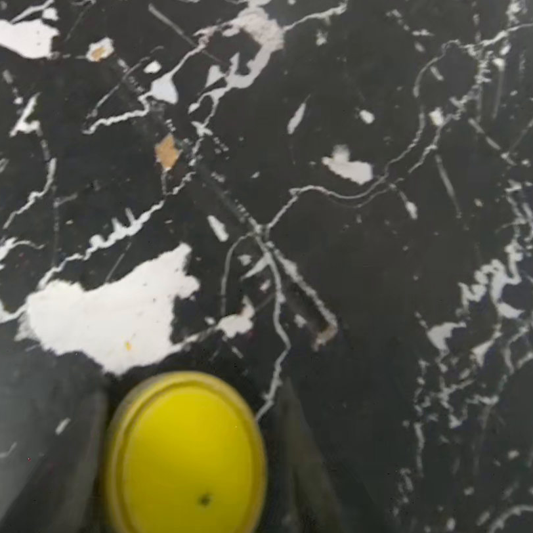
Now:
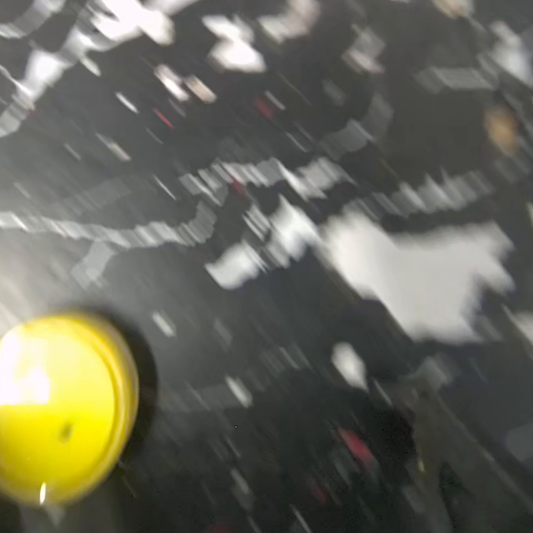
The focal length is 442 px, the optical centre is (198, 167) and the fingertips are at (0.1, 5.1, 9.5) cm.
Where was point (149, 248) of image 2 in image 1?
out of view
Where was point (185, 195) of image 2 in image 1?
out of view
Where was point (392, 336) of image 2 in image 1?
[95, 379]
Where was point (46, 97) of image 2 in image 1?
out of view
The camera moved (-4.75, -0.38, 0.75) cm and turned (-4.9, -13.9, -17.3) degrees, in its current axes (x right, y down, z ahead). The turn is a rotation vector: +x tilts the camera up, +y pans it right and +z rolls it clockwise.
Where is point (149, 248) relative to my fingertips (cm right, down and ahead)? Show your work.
Match in image 1: out of view, so can't triangulate
Depth ≈ 9.4 cm
Right of the camera = (x − centre x) × depth ÷ focal length = (149 − 198) × 9.4 ÷ 442 = -1.0 cm
Down from the camera = (y − centre y) × depth ÷ focal length = (248 − 167) × 9.4 ÷ 442 = 1.7 cm
Offset = (right, down, depth) − fingertips = (-1.0, 1.7, 9.4) − (0.1, 5.1, 9.5) = (-1.1, -3.4, -0.1) cm
Between the fingers? no
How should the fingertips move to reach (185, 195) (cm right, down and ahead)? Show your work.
Match in image 1: out of view, so can't triangulate
Depth ≈ 9.7 cm
Right of the camera = (x − centre x) × depth ÷ focal length = (185 − 198) × 9.7 ÷ 442 = -0.3 cm
Down from the camera = (y − centre y) × depth ÷ focal length = (195 − 167) × 9.7 ÷ 442 = 0.6 cm
Offset = (right, down, depth) − fingertips = (-0.3, 0.6, 9.7) − (0.1, 5.1, 9.5) = (-0.4, -4.5, 0.2) cm
Between the fingers? no
